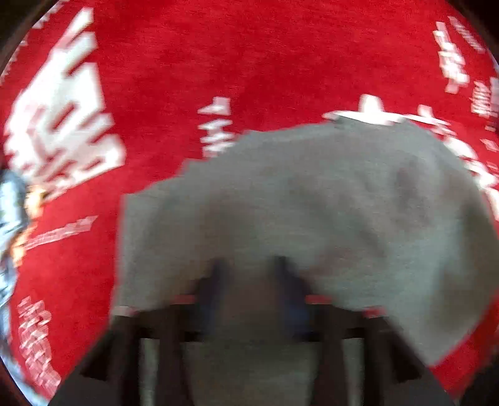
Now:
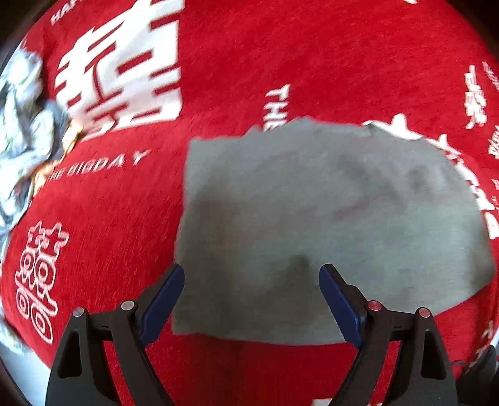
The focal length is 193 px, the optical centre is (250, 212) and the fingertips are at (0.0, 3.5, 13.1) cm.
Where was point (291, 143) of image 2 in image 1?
[232, 172]
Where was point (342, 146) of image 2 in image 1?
[297, 161]
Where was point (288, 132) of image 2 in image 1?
[229, 158]
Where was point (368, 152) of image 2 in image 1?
[332, 162]
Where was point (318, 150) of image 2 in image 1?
[266, 175]
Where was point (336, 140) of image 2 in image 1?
[289, 153]
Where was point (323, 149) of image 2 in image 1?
[272, 172]
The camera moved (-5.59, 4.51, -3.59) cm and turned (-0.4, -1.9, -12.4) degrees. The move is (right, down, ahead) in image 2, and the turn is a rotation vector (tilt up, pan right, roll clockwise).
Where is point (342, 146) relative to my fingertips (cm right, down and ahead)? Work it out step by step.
In image 1: (297, 161)
Lens distortion: too large to triangulate
Estimated depth ≈ 20.9 cm
Right of the camera ≈ 11.5 cm
Down from the camera ≈ -8.2 cm
Offset = (right, down, depth) − fingertips = (11.5, -8.2, 20.9) − (0.0, 3.5, 13.1) = (11.5, -11.7, 7.8) cm
Between the fingers? no
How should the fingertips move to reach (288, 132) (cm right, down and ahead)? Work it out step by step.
In image 1: (229, 158)
Lens distortion: too large to triangulate
Estimated depth ≈ 24.6 cm
Right of the camera ≈ 5.3 cm
Down from the camera ≈ -10.9 cm
Offset = (right, down, depth) − fingertips = (5.3, -10.9, 24.6) − (0.0, 3.5, 13.1) = (5.3, -14.4, 11.5) cm
Between the fingers? no
